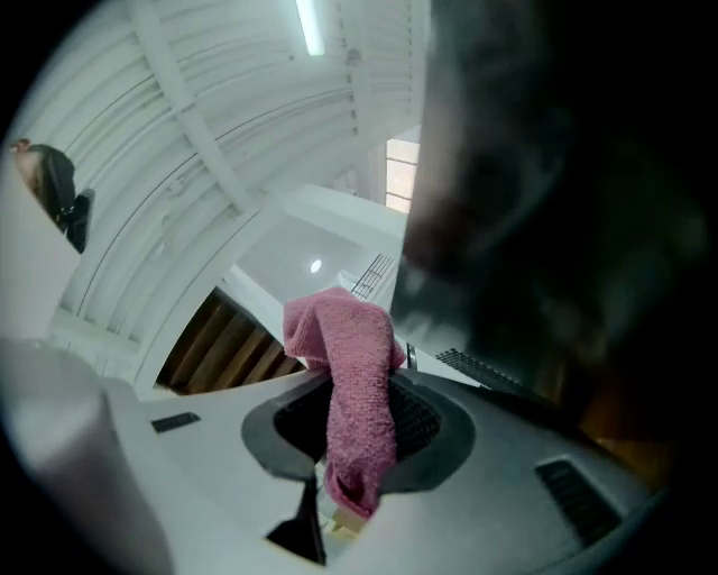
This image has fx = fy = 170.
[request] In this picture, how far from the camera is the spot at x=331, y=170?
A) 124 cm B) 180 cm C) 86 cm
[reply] B
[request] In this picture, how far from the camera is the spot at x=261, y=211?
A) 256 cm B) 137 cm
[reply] B
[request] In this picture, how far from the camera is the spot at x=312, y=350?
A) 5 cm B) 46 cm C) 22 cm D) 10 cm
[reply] D
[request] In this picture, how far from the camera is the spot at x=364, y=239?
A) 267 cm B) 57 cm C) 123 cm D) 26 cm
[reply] C
